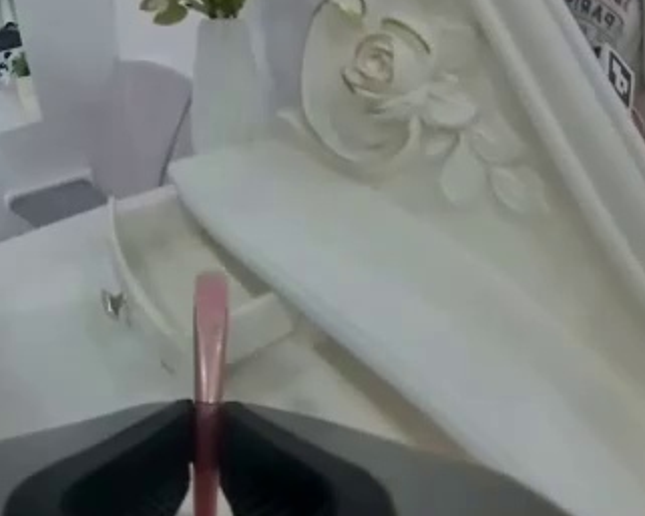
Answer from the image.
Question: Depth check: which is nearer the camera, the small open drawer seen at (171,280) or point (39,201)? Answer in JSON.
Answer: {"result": "small open drawer seen at (171,280)"}

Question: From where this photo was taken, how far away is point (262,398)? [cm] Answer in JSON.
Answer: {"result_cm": 20.2}

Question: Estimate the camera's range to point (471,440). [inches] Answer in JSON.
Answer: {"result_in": 5.2}

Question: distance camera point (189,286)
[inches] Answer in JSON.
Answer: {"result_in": 9.6}

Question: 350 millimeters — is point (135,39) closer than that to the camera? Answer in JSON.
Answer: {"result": false}

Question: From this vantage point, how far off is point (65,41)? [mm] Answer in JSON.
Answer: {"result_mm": 479}

